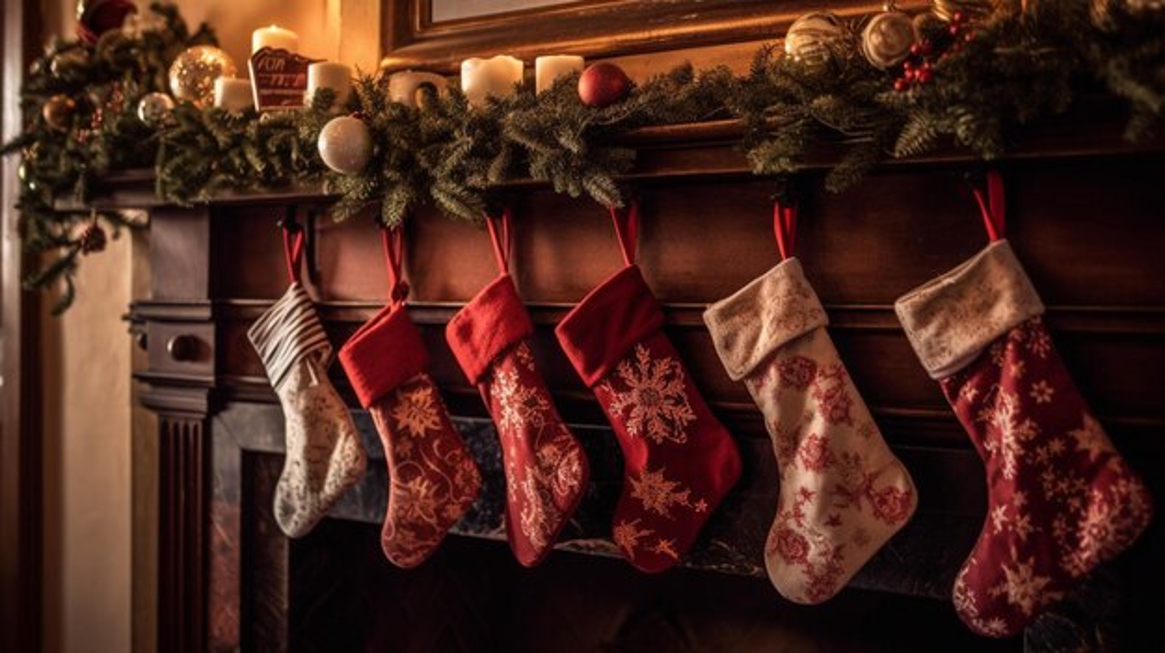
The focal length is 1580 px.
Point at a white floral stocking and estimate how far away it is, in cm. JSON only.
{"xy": [812, 438], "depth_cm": 189.6}
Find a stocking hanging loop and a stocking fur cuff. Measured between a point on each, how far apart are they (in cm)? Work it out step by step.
Stocking hanging loop: at (395, 263), depth: about 219.0 cm
Stocking fur cuff: at (968, 309), depth: about 180.7 cm
Gap in the image plane: about 70.5 cm
Depth gap = 219.0 - 180.7 = 38.3 cm
Straight-line distance = sqrt(gap in the image plane^2 + depth gap^2) = sqrt(70.5^2 + 38.3^2) = 80.2 cm
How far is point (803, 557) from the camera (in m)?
1.895
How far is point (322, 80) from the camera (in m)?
2.161
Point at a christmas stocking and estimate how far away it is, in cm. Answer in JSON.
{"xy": [1022, 438], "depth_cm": 177.0}
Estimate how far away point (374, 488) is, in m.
2.282
